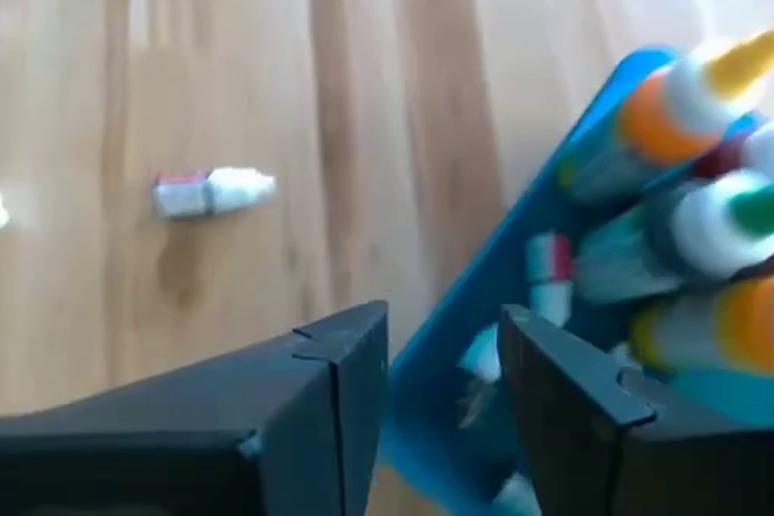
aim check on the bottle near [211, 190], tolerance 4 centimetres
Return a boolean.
false
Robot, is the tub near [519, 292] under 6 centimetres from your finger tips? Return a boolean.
false
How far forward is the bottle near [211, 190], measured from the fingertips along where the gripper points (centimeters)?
11.2 centimetres
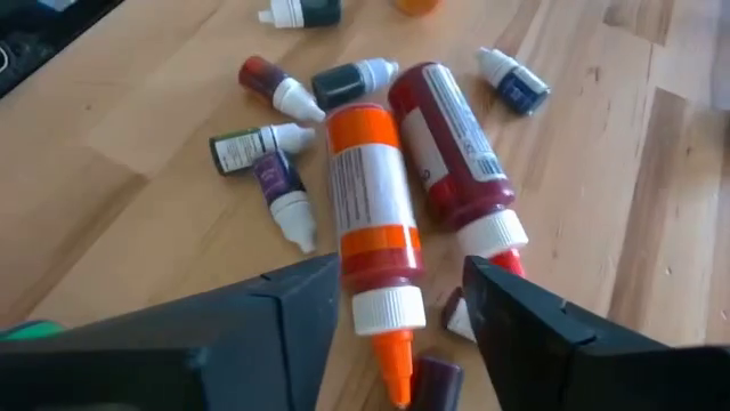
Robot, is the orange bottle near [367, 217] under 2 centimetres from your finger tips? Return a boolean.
false
